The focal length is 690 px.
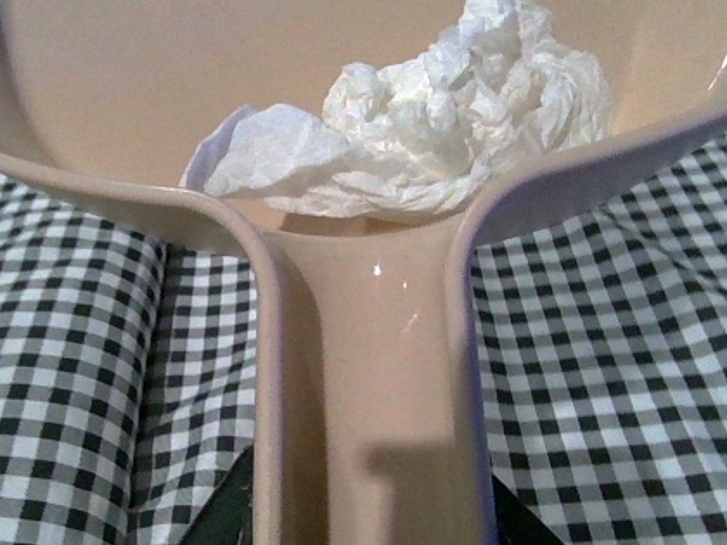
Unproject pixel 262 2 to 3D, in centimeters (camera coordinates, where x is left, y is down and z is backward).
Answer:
(2.8, -7.3, -19.1)

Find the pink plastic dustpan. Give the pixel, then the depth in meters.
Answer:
(142, 57), 0.190 meters

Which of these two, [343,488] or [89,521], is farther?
[89,521]

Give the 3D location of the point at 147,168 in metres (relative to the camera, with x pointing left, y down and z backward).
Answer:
(0.056, -0.027, -0.177)

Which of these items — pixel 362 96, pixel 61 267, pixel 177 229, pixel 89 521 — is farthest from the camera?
pixel 61 267

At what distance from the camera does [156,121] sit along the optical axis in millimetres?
183

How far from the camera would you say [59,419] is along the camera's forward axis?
343mm

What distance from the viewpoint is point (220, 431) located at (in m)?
0.397

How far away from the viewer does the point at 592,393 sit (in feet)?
1.338

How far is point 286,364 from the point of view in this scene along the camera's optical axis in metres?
0.090

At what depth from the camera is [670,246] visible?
48.8cm

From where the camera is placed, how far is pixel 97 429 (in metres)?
0.354

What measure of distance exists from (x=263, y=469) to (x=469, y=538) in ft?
0.084

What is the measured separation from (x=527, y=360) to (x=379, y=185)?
12.24 inches

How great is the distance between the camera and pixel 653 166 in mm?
109

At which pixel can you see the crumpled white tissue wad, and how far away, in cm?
[435, 116], 14.6 cm

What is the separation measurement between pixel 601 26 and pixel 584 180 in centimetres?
9.4

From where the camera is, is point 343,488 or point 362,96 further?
point 362,96

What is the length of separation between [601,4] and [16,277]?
0.364 metres
